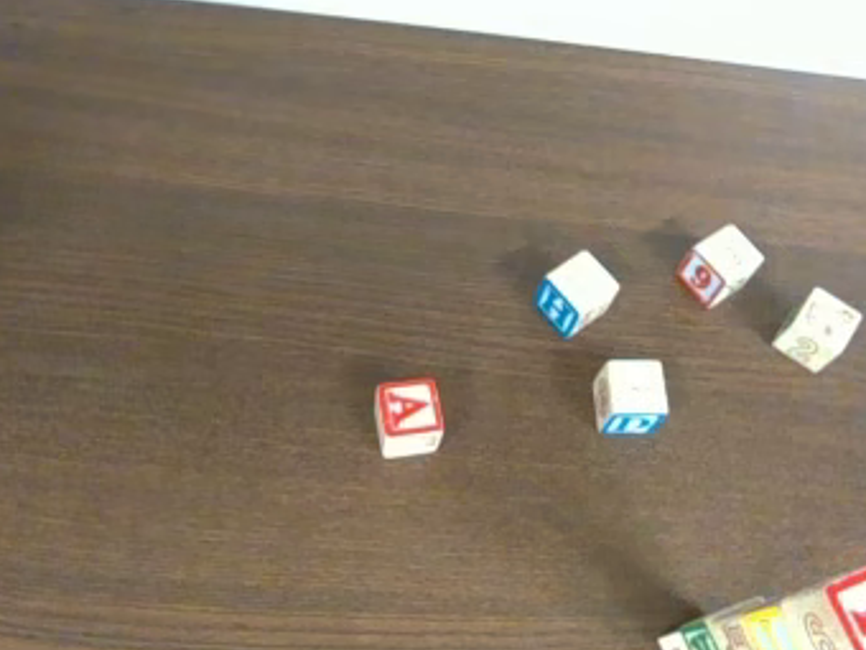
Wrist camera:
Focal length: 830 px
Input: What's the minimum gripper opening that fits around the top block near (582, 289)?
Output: about 1.6 inches
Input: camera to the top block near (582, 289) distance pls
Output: about 17.8 inches
